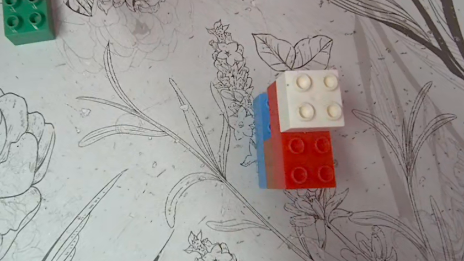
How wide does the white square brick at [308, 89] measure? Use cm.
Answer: 3.6
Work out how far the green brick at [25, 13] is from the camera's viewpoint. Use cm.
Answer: 27.6
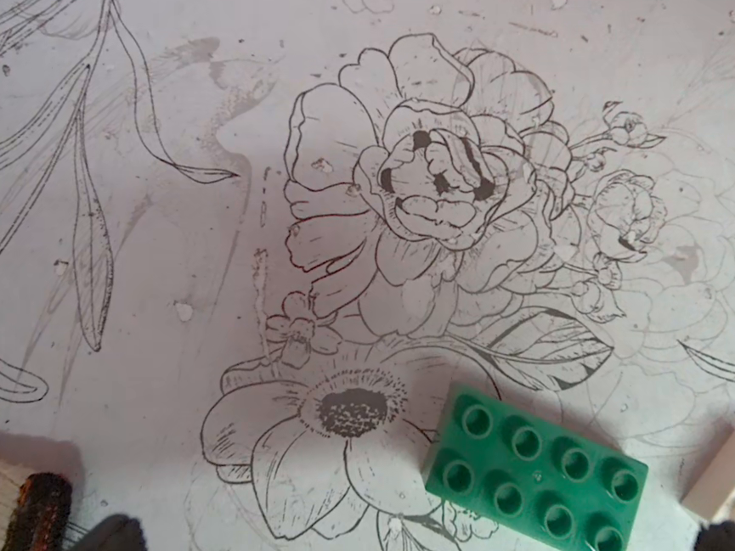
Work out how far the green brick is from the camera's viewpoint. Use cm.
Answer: 17.7
